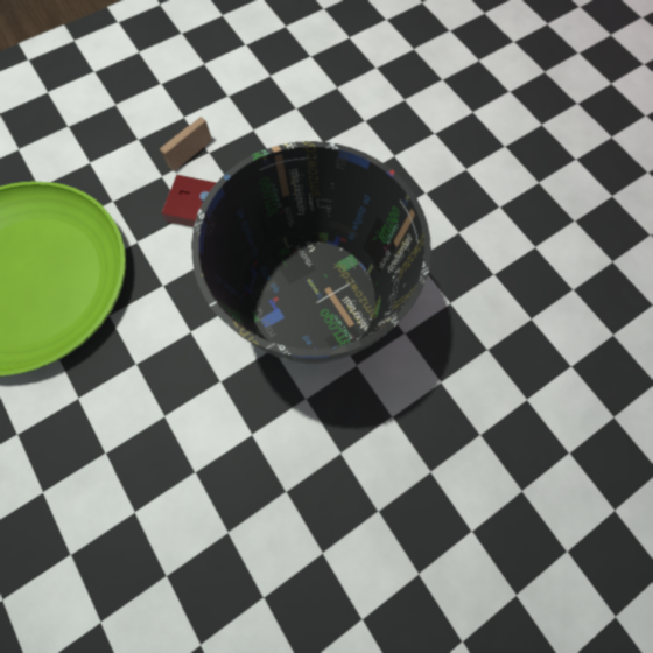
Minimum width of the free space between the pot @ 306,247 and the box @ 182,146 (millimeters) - 137 mm
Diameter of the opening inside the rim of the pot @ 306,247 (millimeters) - 160 mm
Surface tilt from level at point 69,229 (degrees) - 2°
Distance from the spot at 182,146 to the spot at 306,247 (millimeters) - 170 mm
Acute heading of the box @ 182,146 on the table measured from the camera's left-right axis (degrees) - 48°
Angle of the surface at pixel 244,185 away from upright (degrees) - 7°
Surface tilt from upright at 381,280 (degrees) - 12°
